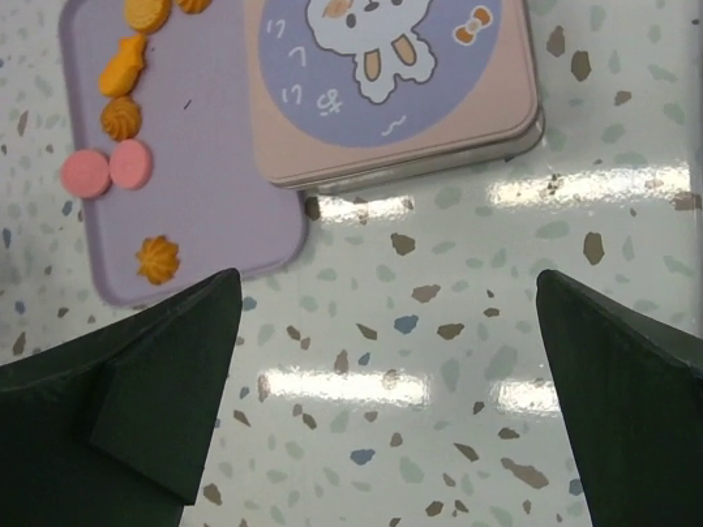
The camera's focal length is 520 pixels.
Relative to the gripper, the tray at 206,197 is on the left.
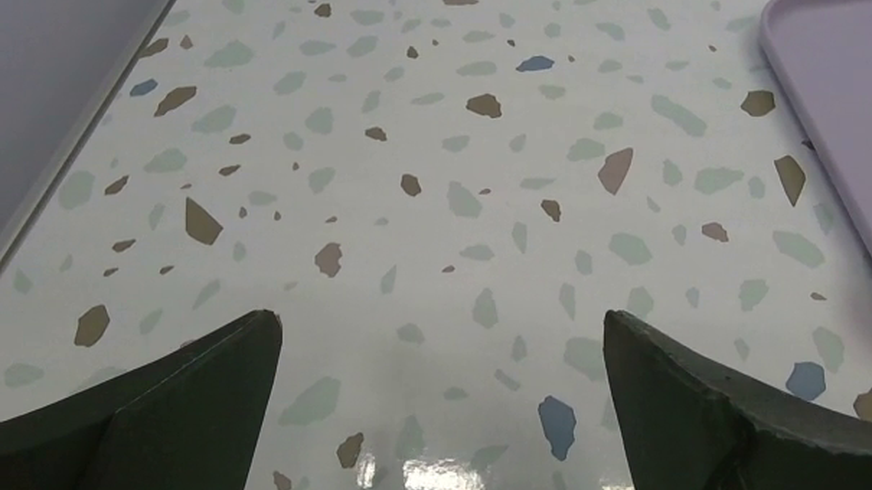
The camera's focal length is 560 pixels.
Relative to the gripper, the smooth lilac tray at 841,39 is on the right.
